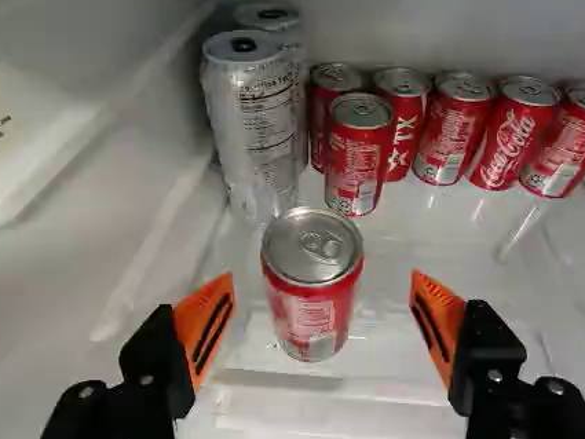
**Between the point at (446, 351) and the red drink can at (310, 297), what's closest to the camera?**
The point at (446, 351)

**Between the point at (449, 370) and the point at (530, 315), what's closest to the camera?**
The point at (449, 370)

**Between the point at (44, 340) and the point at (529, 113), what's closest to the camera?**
The point at (44, 340)

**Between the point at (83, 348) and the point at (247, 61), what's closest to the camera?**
The point at (83, 348)

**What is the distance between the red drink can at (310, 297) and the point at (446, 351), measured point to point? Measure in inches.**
2.6 inches

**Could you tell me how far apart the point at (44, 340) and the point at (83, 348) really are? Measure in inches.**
0.9 inches

